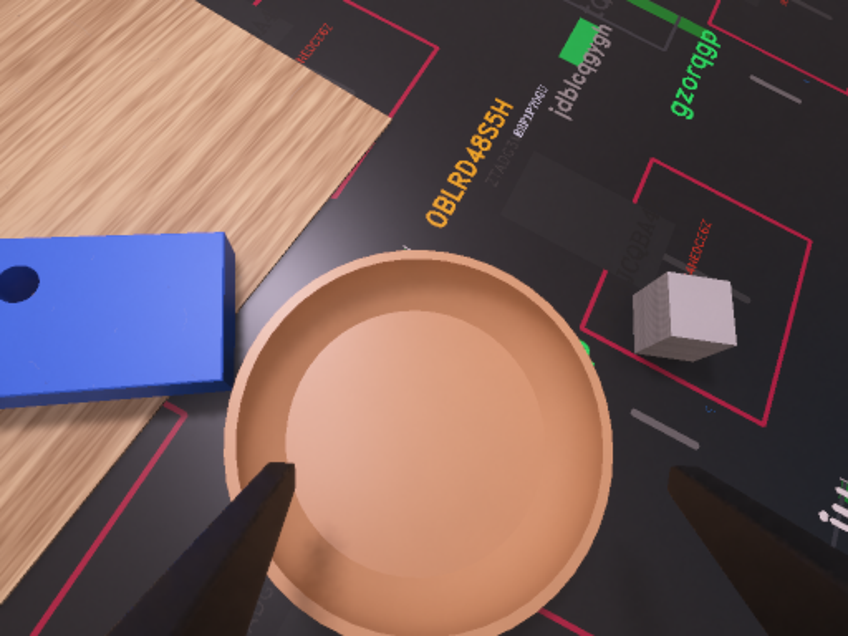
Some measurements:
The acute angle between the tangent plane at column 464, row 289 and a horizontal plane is 57°.
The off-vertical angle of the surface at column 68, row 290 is 90°.
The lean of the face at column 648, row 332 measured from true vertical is 0°.
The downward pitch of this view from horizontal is 70°.
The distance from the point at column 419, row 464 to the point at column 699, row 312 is 11 centimeters.
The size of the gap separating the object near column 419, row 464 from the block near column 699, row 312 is 3 centimeters.
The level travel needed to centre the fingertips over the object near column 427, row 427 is 2 centimeters.
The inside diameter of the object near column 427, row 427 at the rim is 11 centimeters.
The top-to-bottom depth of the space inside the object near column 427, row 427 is 2 centimeters.
